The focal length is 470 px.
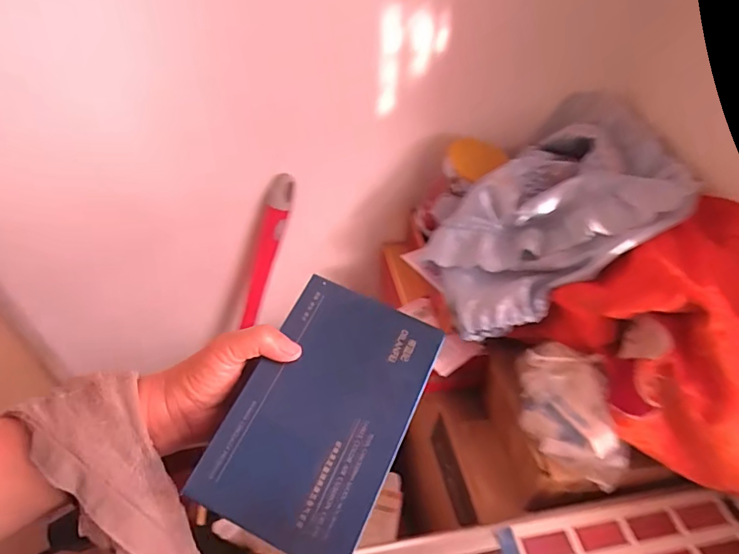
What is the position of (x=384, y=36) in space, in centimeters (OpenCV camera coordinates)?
(2.0, -31.0, 60.7)

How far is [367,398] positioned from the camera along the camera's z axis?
0.334m

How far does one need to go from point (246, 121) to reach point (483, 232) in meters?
0.342

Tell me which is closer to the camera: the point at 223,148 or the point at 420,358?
the point at 420,358

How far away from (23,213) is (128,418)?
1.898 ft

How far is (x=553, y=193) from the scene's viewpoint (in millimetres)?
572

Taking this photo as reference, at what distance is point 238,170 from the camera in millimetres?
722

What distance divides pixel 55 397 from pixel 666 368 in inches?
20.59

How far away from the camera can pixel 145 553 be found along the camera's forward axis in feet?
0.982

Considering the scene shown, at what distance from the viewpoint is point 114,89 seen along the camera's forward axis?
1.631ft

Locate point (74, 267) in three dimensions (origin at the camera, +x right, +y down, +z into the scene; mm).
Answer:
(-527, -16, 842)

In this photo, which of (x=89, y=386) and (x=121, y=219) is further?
(x=121, y=219)

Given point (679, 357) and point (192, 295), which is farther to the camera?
point (192, 295)

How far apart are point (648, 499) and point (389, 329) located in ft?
1.360

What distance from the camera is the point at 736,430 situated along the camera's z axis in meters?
0.422

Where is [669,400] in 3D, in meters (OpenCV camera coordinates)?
(0.298, 0.122, 0.467)

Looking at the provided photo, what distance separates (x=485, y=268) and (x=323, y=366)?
12.22 inches

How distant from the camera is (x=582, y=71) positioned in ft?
2.639

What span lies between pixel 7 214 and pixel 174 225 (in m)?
0.235

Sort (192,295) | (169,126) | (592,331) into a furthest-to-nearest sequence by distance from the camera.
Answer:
1. (192,295)
2. (169,126)
3. (592,331)

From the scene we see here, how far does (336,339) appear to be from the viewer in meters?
0.356

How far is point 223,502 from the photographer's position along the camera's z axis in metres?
0.299

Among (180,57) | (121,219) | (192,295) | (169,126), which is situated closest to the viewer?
(180,57)
